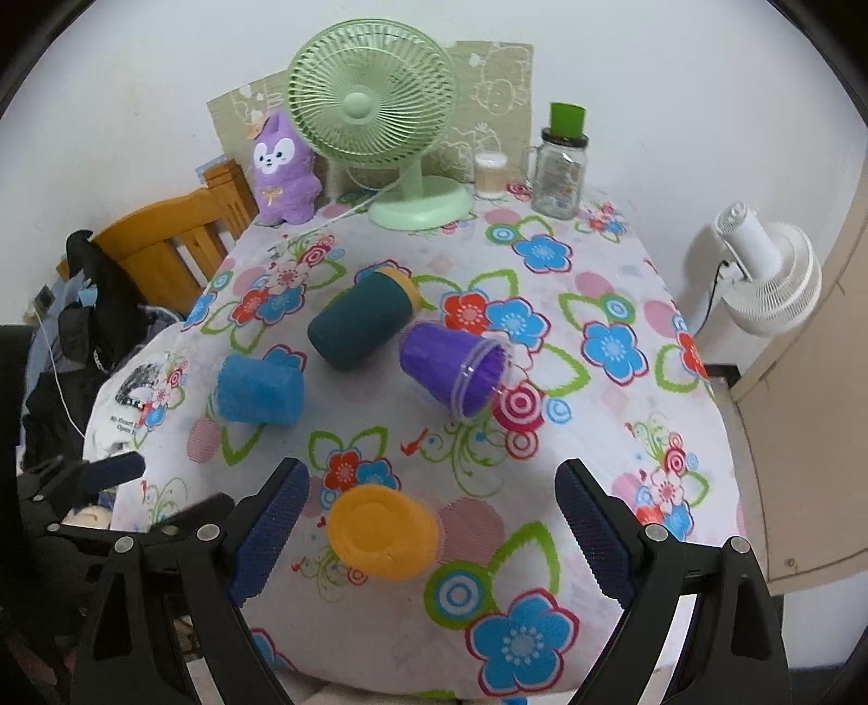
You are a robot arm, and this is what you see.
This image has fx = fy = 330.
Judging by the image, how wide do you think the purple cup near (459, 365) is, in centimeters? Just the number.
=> 5.9
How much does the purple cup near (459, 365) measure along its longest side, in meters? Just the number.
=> 0.094
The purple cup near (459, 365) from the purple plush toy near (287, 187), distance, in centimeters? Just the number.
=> 47.2
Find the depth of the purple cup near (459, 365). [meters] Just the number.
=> 0.247
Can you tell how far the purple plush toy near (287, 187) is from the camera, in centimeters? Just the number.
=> 47.6
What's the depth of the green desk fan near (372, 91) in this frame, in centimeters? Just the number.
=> 26.6
